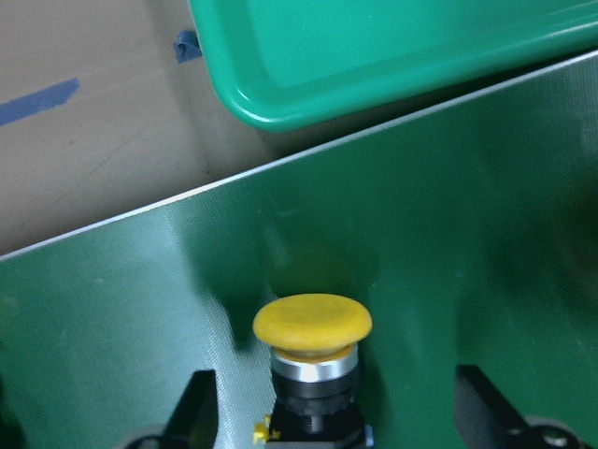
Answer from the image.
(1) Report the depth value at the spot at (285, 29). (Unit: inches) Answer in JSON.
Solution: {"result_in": 8.2}
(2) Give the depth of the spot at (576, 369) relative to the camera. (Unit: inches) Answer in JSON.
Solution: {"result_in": 6.4}
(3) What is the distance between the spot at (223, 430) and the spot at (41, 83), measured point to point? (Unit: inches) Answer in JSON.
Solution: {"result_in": 7.7}
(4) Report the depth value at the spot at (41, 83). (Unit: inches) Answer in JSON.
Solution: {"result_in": 8.5}
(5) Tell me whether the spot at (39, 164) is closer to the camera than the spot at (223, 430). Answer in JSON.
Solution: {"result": false}
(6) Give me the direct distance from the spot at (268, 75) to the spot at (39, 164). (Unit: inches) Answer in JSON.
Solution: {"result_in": 4.9}
